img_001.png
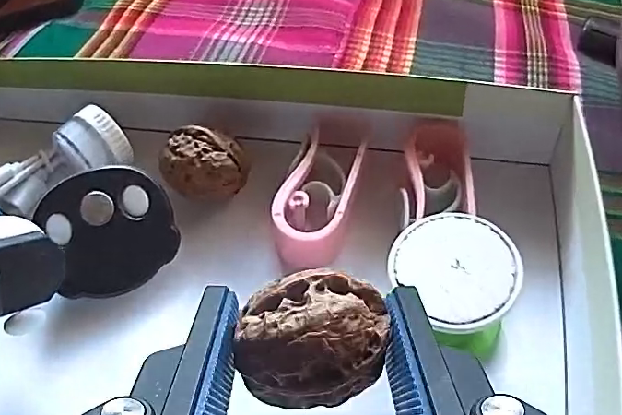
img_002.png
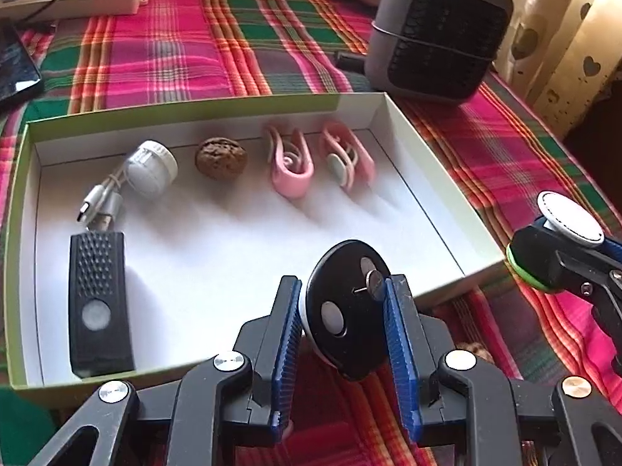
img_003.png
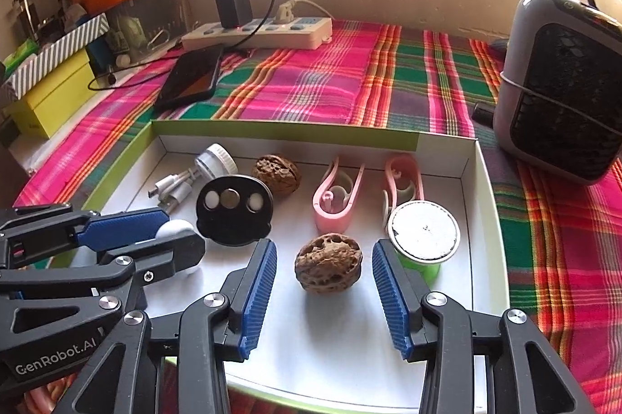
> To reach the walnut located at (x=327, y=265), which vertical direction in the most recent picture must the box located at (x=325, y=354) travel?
up
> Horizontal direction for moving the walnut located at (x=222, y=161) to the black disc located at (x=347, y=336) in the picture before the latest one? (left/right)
right
